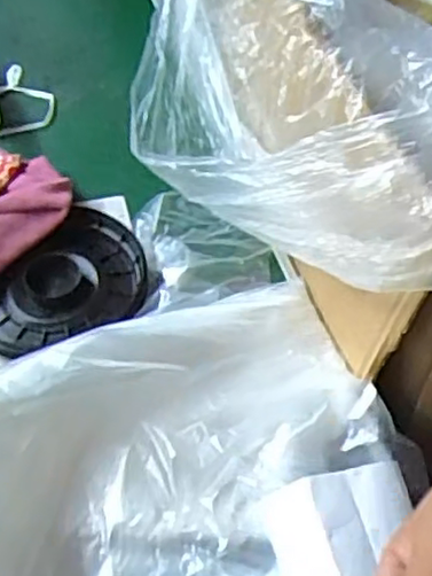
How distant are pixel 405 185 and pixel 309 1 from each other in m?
0.189

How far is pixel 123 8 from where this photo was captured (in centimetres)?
83.9

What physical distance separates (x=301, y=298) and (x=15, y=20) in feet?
1.501

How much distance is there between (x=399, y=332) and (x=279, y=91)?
0.212 meters

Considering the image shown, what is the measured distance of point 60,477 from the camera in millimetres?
495

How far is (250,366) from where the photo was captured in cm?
53.7

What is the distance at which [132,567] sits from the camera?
1.548 feet

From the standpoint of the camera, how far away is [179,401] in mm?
527

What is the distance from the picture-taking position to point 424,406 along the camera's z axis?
1.828 ft

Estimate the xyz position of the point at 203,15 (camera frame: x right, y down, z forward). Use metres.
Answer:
(-0.012, -0.260, 0.720)

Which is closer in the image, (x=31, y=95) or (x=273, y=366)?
(x=273, y=366)

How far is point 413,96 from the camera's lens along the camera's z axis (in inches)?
18.86

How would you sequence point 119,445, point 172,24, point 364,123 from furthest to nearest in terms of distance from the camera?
point 172,24 > point 119,445 > point 364,123

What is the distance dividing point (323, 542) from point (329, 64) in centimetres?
30.4

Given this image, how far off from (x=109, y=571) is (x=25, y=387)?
0.414 feet

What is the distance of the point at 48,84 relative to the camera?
0.764 metres

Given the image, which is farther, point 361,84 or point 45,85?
point 45,85

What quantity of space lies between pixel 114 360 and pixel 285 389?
0.123 m

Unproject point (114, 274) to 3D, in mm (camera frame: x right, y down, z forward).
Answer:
(-82, -11, 612)

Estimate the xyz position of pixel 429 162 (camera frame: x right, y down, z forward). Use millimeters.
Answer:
(121, -71, 432)

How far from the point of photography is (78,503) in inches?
19.68

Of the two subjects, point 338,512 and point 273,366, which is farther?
point 273,366

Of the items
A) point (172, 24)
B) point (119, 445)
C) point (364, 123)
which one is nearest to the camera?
point (364, 123)
